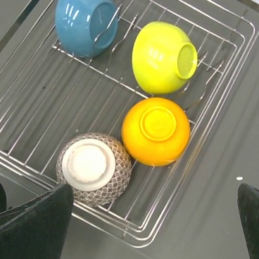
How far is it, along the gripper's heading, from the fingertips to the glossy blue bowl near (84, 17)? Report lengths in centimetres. About 33 centimeters.
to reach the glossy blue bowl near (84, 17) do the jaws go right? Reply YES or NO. NO.
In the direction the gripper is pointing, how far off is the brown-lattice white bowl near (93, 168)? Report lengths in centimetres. About 15 centimeters.
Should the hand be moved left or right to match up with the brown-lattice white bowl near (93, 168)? Left.
